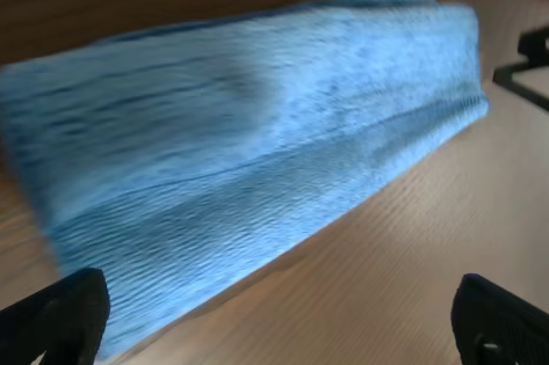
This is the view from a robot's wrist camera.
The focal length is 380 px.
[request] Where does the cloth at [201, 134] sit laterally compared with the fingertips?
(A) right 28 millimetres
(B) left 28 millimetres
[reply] B
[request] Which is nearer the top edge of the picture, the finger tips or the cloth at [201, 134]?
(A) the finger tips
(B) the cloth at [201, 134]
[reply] B
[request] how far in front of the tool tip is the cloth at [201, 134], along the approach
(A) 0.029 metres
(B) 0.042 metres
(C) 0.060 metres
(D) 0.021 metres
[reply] C
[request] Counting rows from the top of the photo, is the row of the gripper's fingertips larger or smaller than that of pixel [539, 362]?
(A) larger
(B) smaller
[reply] B
